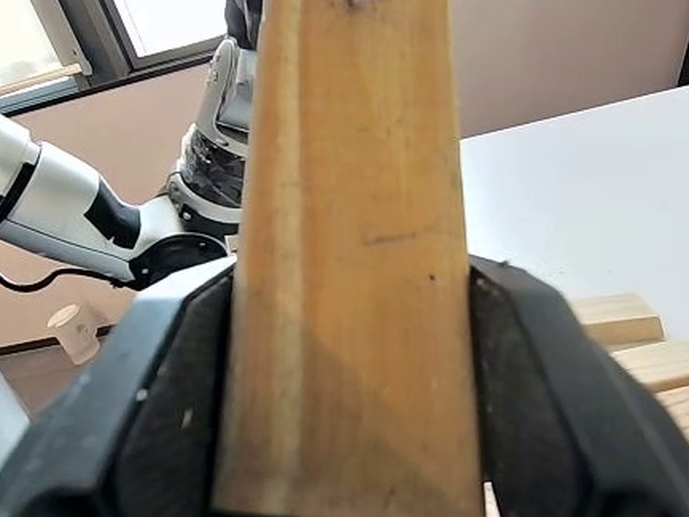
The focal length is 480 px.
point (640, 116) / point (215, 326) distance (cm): 80.2
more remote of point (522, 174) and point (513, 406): point (522, 174)
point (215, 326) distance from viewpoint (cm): 8.1
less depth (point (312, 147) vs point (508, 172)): point (312, 147)
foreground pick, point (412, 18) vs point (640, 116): point (412, 18)
